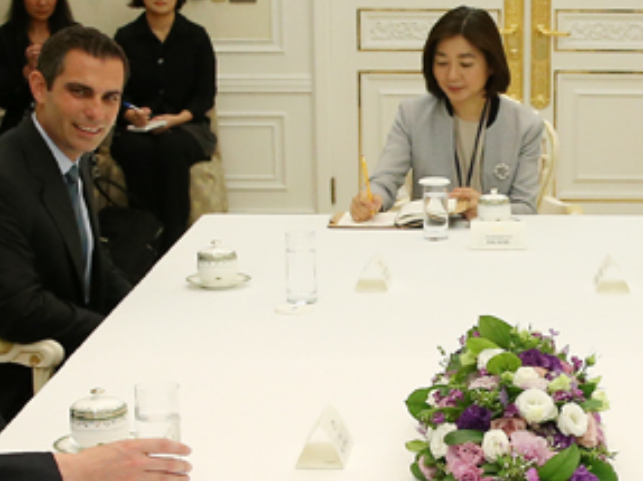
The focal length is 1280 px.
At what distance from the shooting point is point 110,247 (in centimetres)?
532

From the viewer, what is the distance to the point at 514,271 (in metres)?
2.90

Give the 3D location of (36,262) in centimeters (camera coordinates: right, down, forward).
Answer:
(-63, 5, 299)

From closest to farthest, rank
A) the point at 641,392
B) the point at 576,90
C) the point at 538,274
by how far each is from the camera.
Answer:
1. the point at 641,392
2. the point at 538,274
3. the point at 576,90

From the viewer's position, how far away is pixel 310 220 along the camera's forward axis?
11.9ft

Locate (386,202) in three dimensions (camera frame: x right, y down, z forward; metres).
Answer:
(0.20, -0.12, 3.88)

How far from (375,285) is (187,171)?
312cm

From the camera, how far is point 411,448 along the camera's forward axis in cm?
172

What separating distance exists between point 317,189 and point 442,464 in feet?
14.9

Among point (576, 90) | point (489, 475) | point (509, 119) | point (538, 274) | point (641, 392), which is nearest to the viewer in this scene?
point (489, 475)

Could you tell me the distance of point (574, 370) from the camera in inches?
67.9

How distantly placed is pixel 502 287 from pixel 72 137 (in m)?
1.05

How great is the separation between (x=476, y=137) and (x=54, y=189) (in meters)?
1.46

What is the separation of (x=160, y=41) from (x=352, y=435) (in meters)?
4.19

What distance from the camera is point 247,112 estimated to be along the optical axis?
20.2 ft

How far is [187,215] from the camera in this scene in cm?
576

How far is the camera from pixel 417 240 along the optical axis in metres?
3.26

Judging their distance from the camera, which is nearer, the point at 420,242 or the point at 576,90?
the point at 420,242

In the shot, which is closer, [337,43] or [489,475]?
[489,475]

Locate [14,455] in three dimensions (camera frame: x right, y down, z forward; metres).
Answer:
(-0.39, 0.27, 1.74)

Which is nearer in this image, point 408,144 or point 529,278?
point 529,278

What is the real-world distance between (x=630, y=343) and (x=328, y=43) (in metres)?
3.90

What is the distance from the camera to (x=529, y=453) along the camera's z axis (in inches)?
61.3
